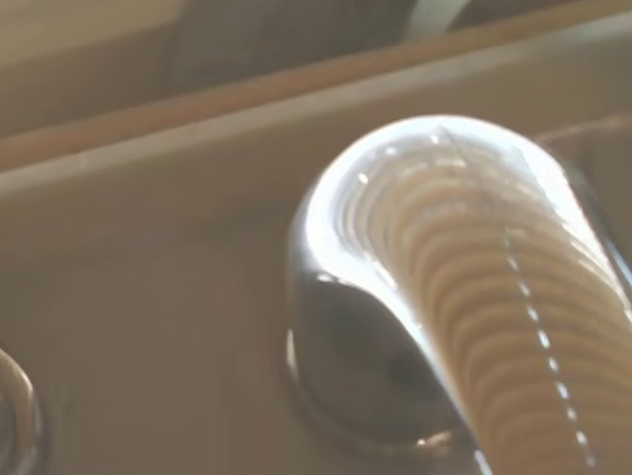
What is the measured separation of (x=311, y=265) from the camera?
6.68 inches

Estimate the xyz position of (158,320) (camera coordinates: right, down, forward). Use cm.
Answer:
(-3.5, 1.8, 25.0)

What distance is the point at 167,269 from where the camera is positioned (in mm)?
254

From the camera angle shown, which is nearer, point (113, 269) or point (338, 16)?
point (113, 269)

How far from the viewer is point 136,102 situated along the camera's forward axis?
43.2 cm

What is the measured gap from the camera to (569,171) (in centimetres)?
26.1

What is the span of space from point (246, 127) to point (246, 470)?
7.8 cm

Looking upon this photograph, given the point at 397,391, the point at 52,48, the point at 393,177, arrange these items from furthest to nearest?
the point at 52,48
the point at 397,391
the point at 393,177

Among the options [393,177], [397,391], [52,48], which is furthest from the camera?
[52,48]

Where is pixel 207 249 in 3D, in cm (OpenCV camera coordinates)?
(-2.4, 0.3, 25.5)

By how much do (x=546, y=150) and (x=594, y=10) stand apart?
4.5 centimetres

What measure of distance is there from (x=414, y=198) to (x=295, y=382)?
0.333 ft

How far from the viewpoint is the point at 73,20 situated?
39.5cm

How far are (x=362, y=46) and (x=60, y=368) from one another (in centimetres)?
22.6

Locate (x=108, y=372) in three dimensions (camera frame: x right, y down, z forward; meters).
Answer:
(-0.045, 0.029, 0.246)

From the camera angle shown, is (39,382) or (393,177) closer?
(393,177)

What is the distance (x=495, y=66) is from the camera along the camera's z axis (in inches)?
10.56

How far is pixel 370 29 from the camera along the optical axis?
431 mm

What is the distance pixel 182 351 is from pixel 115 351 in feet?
0.049

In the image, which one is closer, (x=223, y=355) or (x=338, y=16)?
(x=223, y=355)

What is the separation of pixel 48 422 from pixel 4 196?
2.11 inches

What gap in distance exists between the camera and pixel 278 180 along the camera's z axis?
260mm

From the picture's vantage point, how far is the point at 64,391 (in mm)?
245
